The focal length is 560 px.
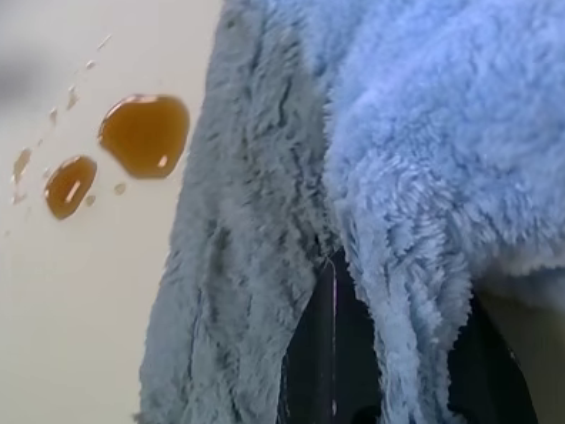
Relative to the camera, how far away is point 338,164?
3.77 inches

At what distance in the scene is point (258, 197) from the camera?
12.4cm

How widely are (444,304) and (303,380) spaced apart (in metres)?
0.024

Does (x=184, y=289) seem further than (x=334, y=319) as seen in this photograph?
Yes

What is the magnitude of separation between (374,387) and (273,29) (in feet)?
0.249

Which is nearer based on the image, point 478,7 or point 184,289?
point 478,7

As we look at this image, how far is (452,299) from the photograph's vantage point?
8.2 cm

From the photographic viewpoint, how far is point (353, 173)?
0.303 ft

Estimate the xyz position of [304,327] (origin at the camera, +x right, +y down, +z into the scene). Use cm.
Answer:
(0.4, 1.9, 9.4)

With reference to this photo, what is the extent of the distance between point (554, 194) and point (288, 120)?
2.22 inches

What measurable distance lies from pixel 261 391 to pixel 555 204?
72mm

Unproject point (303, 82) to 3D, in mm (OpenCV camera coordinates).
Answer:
(4, -26, 114)

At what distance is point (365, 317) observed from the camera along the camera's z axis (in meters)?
0.089

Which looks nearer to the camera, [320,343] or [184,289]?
[320,343]

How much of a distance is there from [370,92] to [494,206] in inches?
1.15

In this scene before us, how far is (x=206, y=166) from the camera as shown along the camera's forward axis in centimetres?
13.1

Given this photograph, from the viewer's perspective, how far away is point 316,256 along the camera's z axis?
0.389 ft

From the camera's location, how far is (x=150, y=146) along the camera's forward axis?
0.196 metres

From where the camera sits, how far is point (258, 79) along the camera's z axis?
0.398ft

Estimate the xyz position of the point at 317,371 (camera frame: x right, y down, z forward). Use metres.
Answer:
(0.005, 0.024, 0.083)

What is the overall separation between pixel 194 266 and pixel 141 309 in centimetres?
5.8
